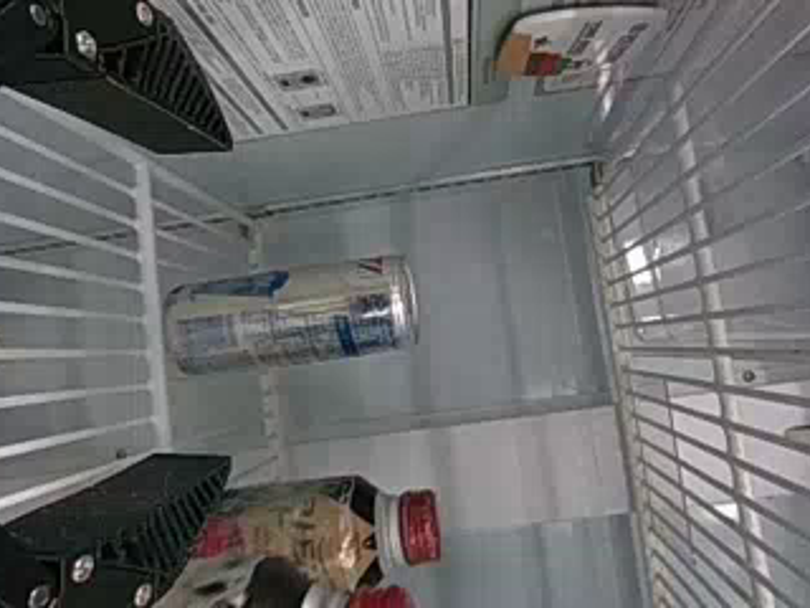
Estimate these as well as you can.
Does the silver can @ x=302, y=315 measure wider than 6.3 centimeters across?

no

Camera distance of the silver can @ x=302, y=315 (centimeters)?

28.4 centimeters

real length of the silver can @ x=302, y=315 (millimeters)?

132 millimeters

